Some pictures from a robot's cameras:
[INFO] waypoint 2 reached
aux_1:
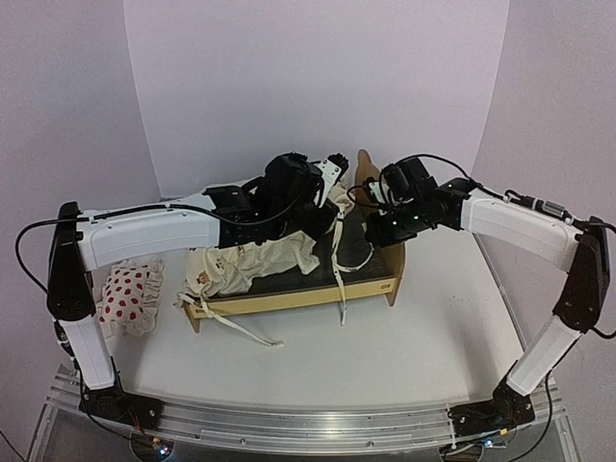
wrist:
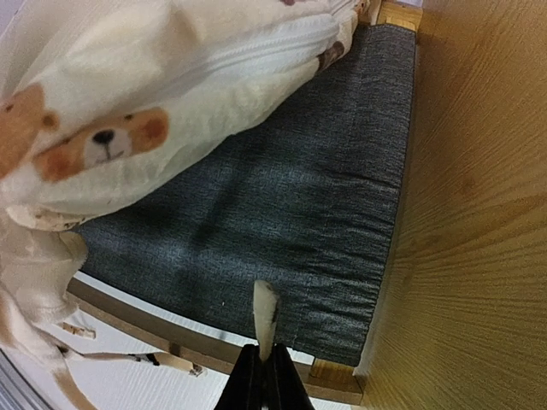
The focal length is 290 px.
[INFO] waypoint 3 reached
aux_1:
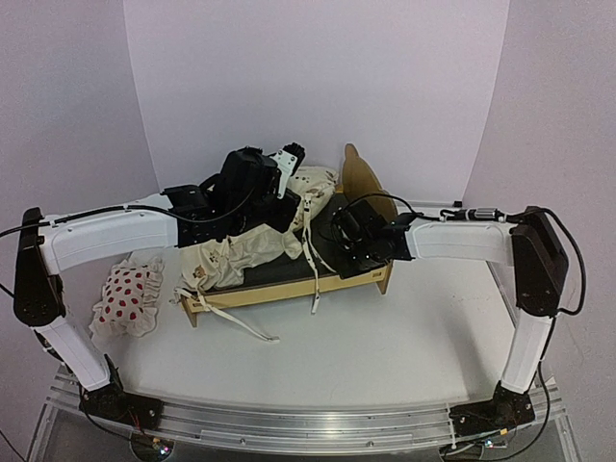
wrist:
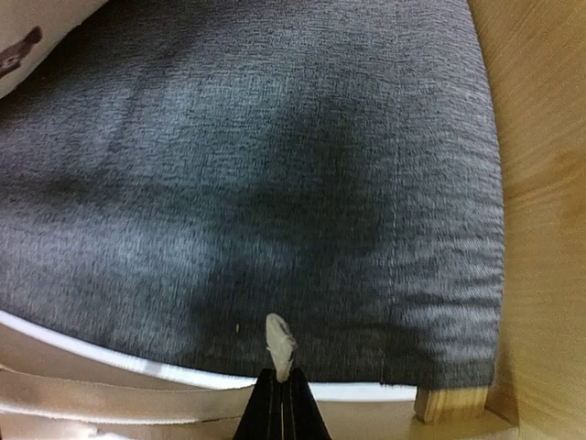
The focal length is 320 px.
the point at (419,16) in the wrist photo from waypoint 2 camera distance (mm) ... 232
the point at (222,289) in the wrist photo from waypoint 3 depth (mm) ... 124
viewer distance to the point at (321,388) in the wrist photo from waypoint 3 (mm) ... 116
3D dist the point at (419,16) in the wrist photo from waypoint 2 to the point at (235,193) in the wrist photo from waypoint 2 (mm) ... 261
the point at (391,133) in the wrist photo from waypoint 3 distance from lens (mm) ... 133
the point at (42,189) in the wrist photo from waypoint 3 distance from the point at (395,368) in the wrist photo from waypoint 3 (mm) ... 191
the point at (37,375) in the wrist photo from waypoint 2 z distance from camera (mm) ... 281
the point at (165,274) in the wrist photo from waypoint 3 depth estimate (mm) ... 125
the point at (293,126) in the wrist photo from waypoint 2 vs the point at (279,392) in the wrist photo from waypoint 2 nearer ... point at (279,392) in the wrist photo from waypoint 2
